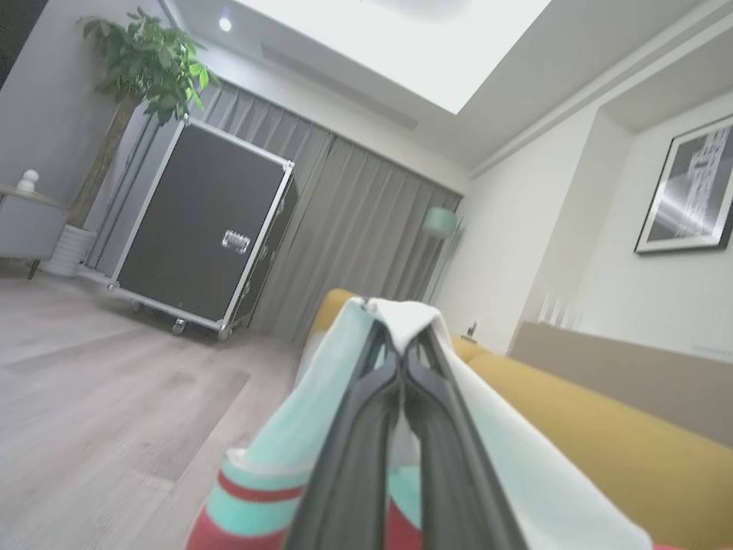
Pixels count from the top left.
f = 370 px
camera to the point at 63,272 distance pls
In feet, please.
8.9 feet
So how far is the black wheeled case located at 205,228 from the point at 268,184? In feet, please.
1.6 feet
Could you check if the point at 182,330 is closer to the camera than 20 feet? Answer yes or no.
Yes
